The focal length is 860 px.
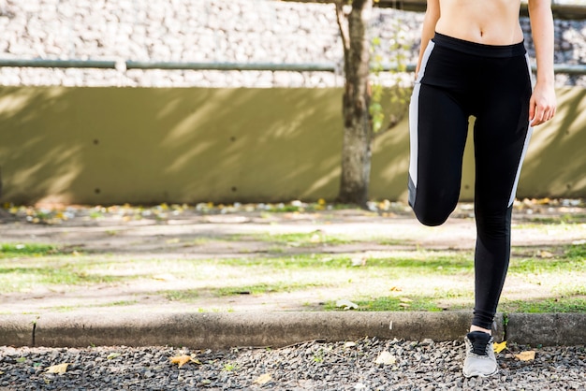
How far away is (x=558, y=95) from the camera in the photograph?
12.1 m

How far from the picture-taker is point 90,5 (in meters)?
15.4

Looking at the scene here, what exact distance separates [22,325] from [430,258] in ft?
10.2

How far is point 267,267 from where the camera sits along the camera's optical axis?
5961 millimetres

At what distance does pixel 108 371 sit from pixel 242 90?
26.6 feet

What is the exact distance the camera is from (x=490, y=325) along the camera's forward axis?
366cm

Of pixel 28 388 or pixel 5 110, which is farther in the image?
pixel 5 110

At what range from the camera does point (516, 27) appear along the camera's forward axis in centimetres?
344

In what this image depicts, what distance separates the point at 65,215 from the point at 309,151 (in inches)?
134

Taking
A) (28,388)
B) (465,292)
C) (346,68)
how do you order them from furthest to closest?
(346,68) > (465,292) > (28,388)

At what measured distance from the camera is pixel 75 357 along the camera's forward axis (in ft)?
13.1

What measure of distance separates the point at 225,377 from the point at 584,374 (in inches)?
59.6

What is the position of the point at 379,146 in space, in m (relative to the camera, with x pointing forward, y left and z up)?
(11.87, -1.20, 0.68)

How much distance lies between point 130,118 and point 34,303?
22.8ft

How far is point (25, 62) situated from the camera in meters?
12.1

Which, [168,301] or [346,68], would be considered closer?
[168,301]

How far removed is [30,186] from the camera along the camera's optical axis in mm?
11508

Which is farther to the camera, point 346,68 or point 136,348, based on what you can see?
point 346,68

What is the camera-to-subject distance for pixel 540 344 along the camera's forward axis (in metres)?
3.95

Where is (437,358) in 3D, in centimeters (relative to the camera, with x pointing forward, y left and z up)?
(381, -64, -72)

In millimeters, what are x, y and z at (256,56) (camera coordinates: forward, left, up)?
(14578, 612, 2360)

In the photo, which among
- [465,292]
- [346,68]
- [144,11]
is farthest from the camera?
[144,11]

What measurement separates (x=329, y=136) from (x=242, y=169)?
126 centimetres
